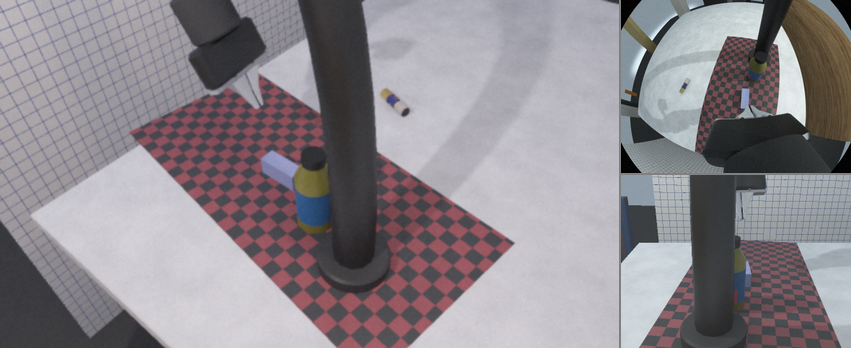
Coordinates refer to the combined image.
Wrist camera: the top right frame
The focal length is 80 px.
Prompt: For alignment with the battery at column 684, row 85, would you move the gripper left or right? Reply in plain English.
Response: To reach the battery at column 684, row 85, the hand has to go left.

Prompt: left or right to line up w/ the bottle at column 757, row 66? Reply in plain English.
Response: With the gripper as reference, the bottle at column 757, row 66 sits to the right.

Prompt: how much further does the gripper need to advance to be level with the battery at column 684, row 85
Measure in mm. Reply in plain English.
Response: The along-axis distance from the fingertips to the battery at column 684, row 85 works out to 138 millimeters.

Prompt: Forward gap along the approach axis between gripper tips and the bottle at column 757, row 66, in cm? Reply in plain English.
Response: Along the tool axis, the bottle at column 757, row 66 sits beyond the tool tip by 6.4 centimeters.

